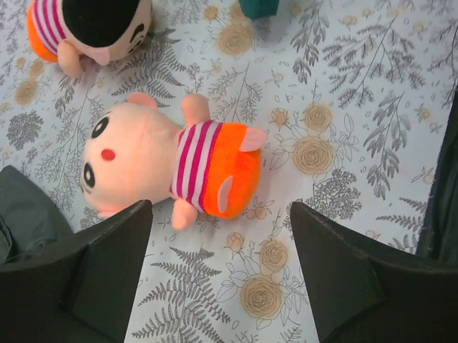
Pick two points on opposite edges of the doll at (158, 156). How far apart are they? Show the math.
Physical span ~ 15.5 cm
Endpoints: (85, 144), (260, 174)
Apparent span = sqrt((260 - 85)**2 + (174 - 144)**2) = 178 px
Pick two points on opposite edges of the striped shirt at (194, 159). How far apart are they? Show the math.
Physical span ~ 6.9 cm
Endpoints: (186, 200), (202, 123)
Apparent span = sqrt((202 - 186)**2 + (200 - 123)**2) = 79 px
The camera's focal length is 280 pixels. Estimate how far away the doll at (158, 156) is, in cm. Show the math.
Depth = focal length * physical span / apparent span = 280 * 15.5 / 178 = 24.4 cm
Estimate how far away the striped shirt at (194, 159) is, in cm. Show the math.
Depth = focal length * physical span / apparent span = 280 * 6.9 / 79 = 24.5 cm
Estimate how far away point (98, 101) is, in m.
0.37
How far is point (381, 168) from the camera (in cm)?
26.5
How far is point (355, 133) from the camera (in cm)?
27.8
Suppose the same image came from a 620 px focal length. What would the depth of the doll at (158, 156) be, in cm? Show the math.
Depth = focal length * physical span / apparent span = 620 * 15.5 / 178 = 54.0 cm
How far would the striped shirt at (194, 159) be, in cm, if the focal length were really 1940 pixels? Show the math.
Depth = focal length * physical span / apparent span = 1940 * 6.9 / 79 = 169.4 cm
